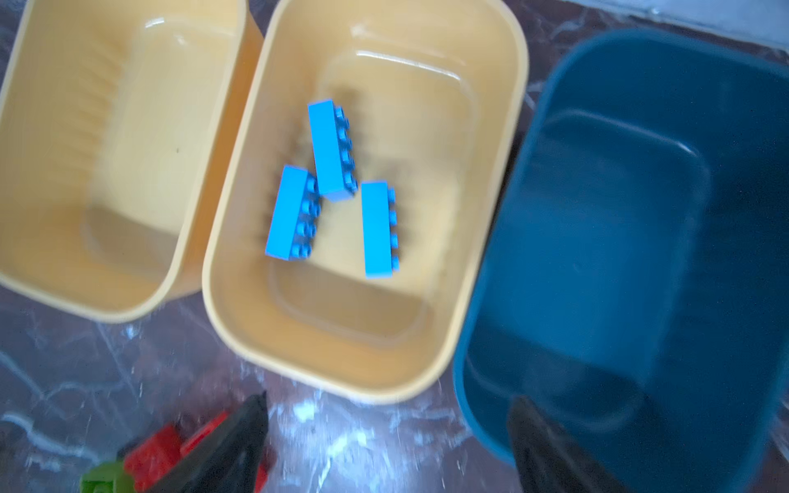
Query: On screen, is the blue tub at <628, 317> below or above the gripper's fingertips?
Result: The blue tub at <628, 317> appears above the gripper's fingertips in the photo.
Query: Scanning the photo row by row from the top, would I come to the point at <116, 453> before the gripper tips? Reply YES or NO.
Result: NO.
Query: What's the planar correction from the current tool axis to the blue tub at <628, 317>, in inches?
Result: The sideways and vertical offset from the gripper's axis to the blue tub at <628, 317> is 7.3 in to the right and 1.9 in down.
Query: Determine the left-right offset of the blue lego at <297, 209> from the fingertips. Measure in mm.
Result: Roughly 61 mm to the left for the blue lego at <297, 209>.
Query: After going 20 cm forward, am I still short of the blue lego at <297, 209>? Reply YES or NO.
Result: NO
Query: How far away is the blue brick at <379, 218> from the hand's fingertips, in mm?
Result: It's 123 mm.
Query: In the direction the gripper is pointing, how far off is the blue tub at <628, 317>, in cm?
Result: The blue tub at <628, 317> is 10.1 cm ahead.
